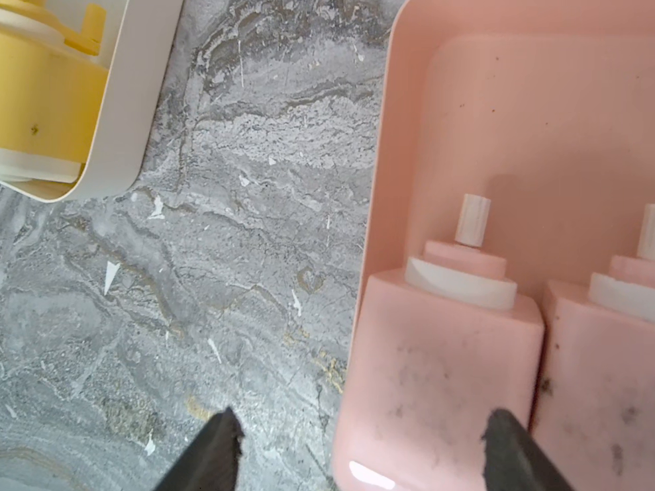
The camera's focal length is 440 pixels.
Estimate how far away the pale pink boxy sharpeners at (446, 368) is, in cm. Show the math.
Real size ≈ 5.2 cm
Edge pixels: (351, 347), (533, 389)
Apparent size = √((533 - 351)² + (389 - 347)²) = 187 px
Depth = focal length × real size / apparent size = 440 × 5.2 / 187 = 12.2 cm
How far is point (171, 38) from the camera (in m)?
0.27
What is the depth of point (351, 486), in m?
0.13
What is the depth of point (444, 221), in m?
0.20
